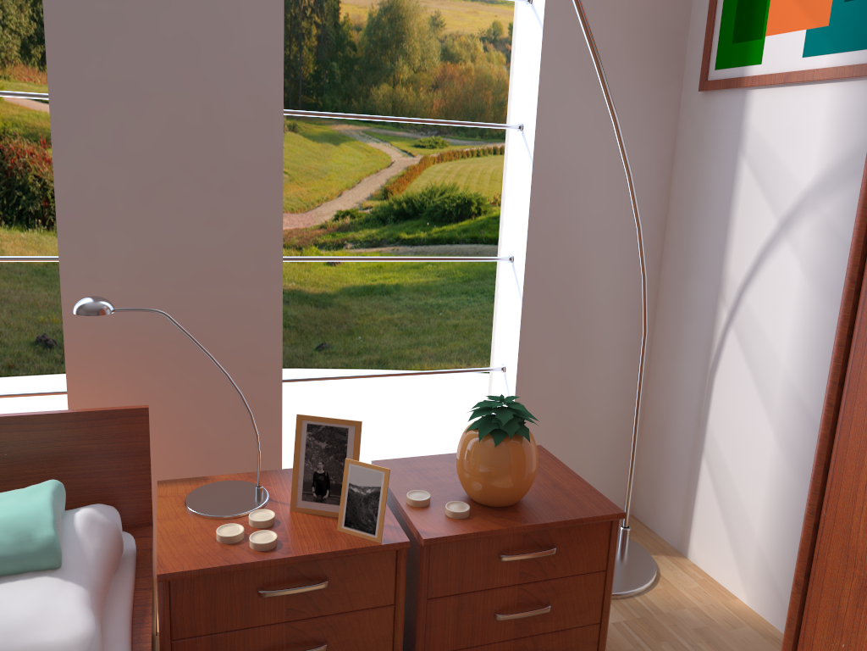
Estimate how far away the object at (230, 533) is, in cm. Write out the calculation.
Opposite edges: (215, 533), (244, 533)
True span ≈ 5.2 cm
Apparent span = 244 − 215 = 29 px
Focal length ≈ 750 px
Depth = focal length × true span / apparent span = 750 × 5.2 / 29 = 134.5 cm
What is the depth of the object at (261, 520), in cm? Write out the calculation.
Opposite edges: (248, 518), (274, 518)
True span ≈ 5.0 cm
Apparent span = 274 − 248 = 26 px
Depth = focal length × true span / apparent span = 750 × 5.0 / 26 = 144.2 cm
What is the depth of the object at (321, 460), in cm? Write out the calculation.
Opposite edges: (326, 418), (326, 516)
True span ≈ 19.2 cm
Apparent span = 516 − 418 = 98 px
Depth = focal length × true span / apparent span = 750 × 19.2 / 98 = 146.9 cm
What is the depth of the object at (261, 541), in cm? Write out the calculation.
Opposite edges: (249, 540), (277, 540)
True span ≈ 5.1 cm
Apparent span = 277 − 249 = 28 px
Depth = focal length × true span / apparent span = 750 × 5.1 / 28 = 136.6 cm
